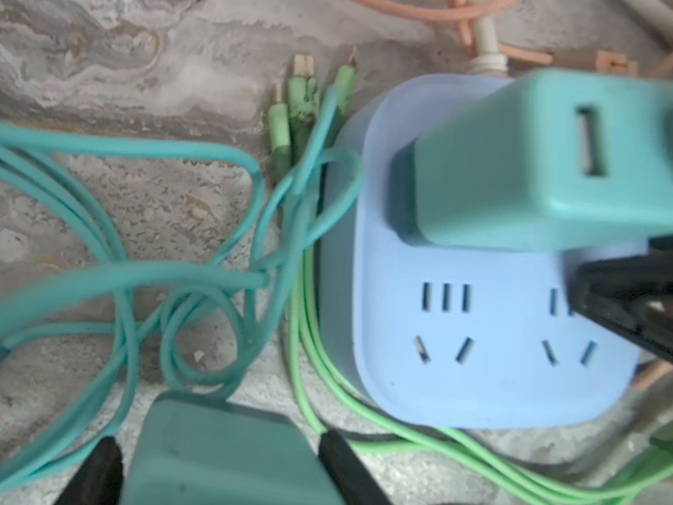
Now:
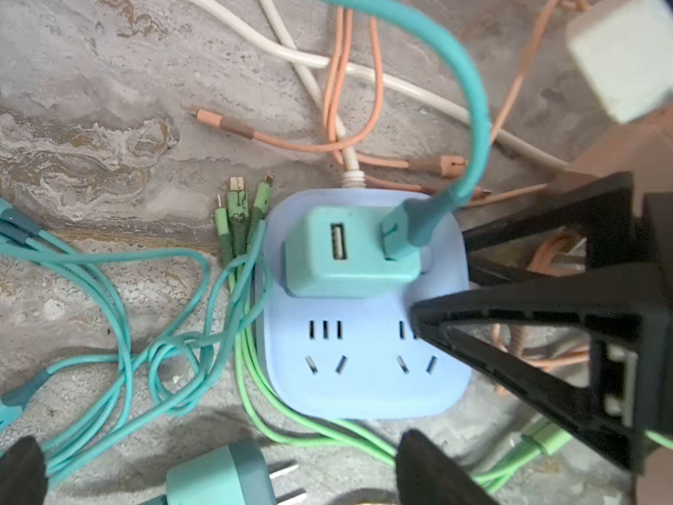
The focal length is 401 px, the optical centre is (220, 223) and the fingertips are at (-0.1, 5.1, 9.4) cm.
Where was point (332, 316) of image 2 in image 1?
[458, 277]
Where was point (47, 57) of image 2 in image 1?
out of view
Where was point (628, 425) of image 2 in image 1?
out of view
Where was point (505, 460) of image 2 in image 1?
[630, 471]
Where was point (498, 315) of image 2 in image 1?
out of view
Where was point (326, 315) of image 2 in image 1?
[450, 275]
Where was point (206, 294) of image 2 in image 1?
[248, 233]
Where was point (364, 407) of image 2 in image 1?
[497, 416]
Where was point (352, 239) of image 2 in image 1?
[615, 139]
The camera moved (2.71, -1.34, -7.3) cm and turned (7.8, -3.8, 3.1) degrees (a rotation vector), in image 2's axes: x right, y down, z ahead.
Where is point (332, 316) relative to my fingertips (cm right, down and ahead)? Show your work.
Match in image 1: (458, 277)
Lens distortion: small
With the camera's turn undone = (458, 277) rotated by (-7.8, 3.8, -3.1) degrees = (507, 323)
Shift in x = 507 - 332 = 175 px
Pixels from centre = 507 - 220 = 287 px
Depth = (focal length * move right - pixels from centre * move ahead) / shift = (401 * 2.71 - 287 * (-7.3)) / 175 = (1086.71 - (-2095.1)) / 175 = 3181.81 / 175 = 18.2 cm
Right of the camera: about 5.1 cm
Down from the camera: about 4.0 cm
From the fingertips = (right, down, depth) - fingertips = (5.1, 4.0, 18.2) - (-0.1, 5.1, 9.4) = (5.2, -1.1, 8.8) cm
Between the fingers? no
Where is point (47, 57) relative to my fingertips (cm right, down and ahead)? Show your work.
Match in image 1: out of view, so can't triangulate
Estimated depth: about 22.0 cm
Right of the camera: about -9.5 cm
Down from the camera: about -8.5 cm
From the fingertips = (right, down, depth) - fingertips = (-9.5, -8.5, 22.0) - (-0.1, 5.1, 9.4) = (-9.4, -13.6, 12.6) cm
Between the fingers? no
